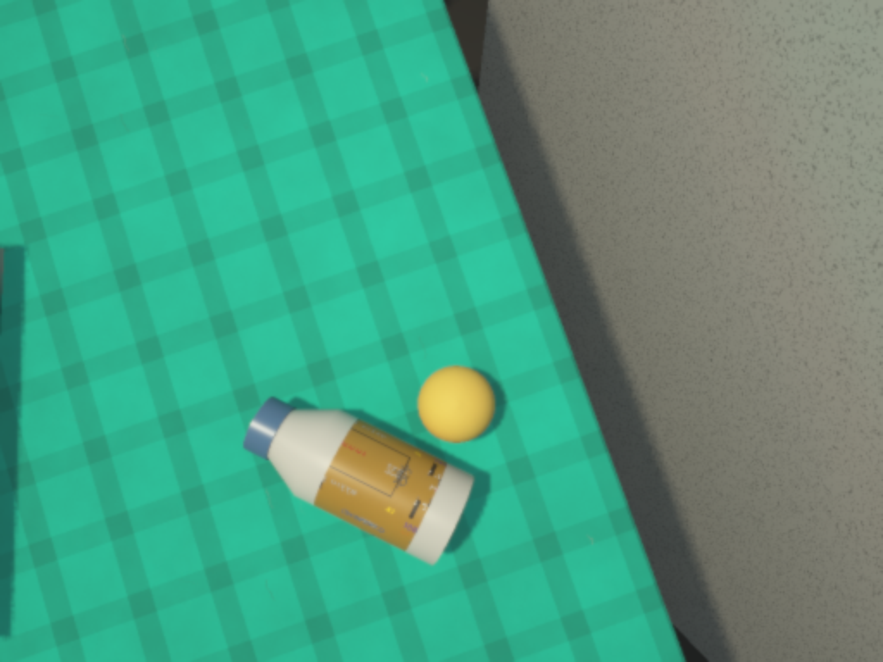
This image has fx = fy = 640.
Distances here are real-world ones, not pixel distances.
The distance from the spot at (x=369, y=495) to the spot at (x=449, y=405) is 6 cm.
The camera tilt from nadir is 5°.
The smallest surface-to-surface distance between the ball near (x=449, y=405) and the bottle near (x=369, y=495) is 1 cm.
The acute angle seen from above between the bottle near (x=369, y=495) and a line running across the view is 26°.
